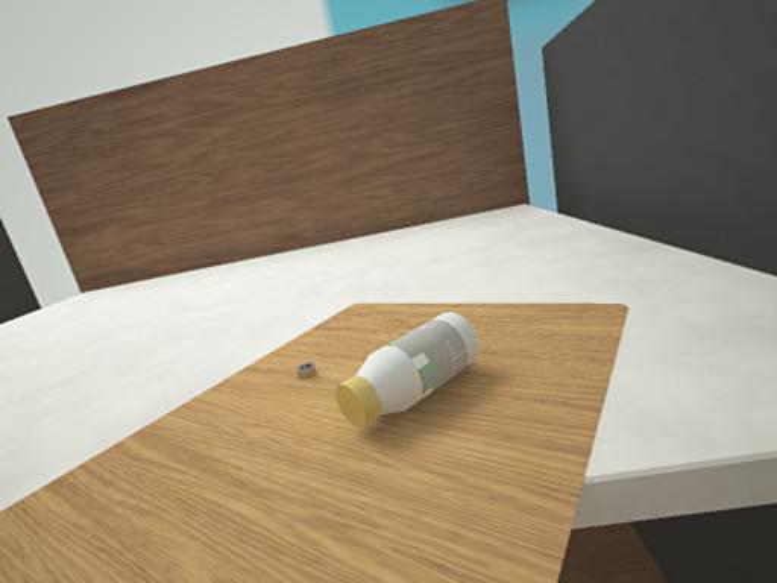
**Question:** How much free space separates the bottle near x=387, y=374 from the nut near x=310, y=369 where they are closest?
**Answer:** 0.084 metres

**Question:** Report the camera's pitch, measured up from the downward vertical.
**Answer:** 75°

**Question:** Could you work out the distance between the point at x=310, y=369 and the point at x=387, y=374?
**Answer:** 0.122 metres

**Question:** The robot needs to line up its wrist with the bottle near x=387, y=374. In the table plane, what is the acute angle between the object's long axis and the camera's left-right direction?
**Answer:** 43°

